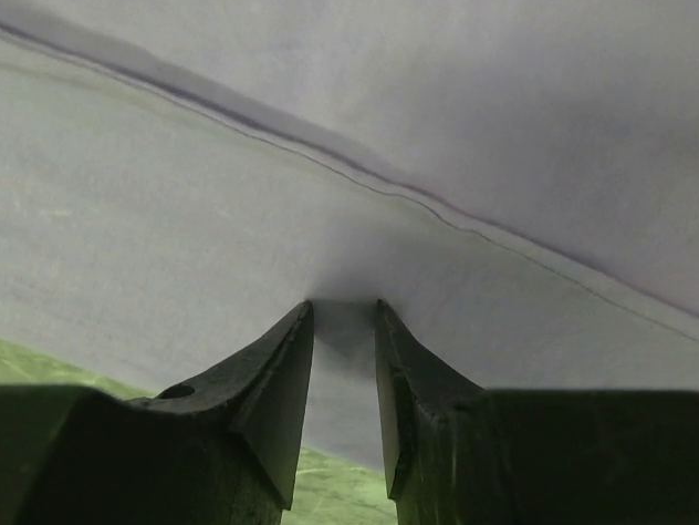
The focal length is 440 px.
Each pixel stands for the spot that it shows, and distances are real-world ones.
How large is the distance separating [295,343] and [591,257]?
96 mm

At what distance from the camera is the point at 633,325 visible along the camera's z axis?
14.5cm

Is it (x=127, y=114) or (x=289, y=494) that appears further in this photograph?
(x=127, y=114)

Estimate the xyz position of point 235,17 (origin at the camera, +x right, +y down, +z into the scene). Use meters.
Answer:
(-0.031, -0.066, 0.117)

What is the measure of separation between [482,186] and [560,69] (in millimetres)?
37

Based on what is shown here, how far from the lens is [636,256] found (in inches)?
5.29

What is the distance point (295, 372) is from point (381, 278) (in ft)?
0.156

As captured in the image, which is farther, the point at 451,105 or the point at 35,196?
the point at 35,196

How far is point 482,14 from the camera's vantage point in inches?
4.38

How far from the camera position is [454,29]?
113 mm

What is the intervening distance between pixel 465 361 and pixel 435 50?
104 millimetres

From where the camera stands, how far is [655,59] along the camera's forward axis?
0.366ft

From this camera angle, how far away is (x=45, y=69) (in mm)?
126

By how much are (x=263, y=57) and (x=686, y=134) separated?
120mm

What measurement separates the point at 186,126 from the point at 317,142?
0.040 meters

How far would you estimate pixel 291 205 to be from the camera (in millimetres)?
138

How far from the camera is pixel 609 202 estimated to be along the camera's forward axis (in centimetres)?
12.8

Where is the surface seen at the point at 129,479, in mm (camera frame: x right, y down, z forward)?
(-20, 20, 41)

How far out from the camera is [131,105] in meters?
0.128

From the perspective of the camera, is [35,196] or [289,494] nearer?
[289,494]

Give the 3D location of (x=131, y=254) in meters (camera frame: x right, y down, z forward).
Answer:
(-0.075, -0.003, 0.151)
